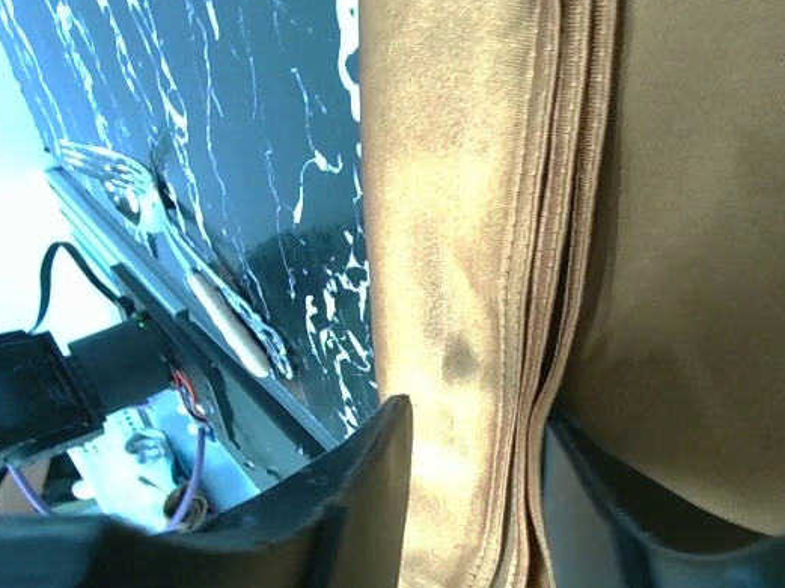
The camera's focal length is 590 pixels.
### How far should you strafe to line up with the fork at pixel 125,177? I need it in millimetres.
204 millimetres left.

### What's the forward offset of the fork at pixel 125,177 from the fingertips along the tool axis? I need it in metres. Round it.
0.21 metres forward.

